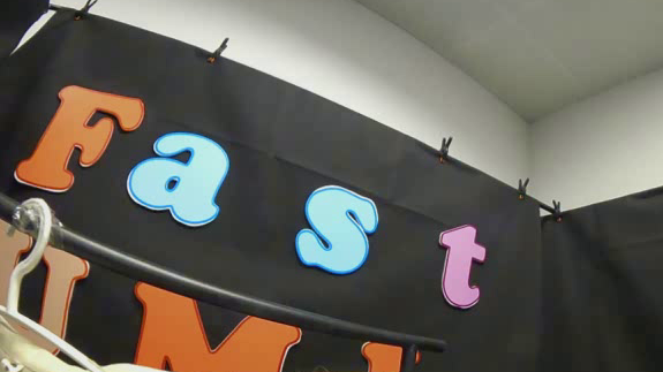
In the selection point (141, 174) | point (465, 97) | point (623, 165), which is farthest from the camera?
point (465, 97)

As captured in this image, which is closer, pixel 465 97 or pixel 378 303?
pixel 378 303

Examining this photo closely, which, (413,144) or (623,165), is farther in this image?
(623,165)

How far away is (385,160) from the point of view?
107.1cm

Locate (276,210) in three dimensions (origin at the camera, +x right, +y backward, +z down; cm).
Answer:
(-13.4, -87.6, 6.3)

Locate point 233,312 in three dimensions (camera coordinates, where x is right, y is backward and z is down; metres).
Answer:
(-0.218, -0.714, 0.288)

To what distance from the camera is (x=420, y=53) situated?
8.064 ft

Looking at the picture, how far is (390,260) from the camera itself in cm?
93.7

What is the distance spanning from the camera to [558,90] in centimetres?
237.5

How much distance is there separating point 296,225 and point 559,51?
237.0 centimetres

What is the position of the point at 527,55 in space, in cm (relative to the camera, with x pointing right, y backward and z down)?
(133.7, -224.9, -112.4)

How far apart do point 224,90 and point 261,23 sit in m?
1.19

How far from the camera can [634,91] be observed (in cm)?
188.2

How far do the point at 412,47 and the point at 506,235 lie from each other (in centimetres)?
183.9

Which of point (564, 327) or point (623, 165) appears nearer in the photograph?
point (564, 327)

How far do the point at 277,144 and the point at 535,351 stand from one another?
1127 millimetres

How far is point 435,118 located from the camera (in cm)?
236.8

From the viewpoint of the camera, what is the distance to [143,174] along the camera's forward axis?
77.6 cm

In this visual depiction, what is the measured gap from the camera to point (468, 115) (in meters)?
2.53

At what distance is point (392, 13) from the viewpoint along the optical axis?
2.37 m

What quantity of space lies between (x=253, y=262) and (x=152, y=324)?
28.0 cm

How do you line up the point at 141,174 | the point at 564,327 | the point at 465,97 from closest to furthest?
the point at 141,174 → the point at 564,327 → the point at 465,97

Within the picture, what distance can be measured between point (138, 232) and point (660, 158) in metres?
2.45
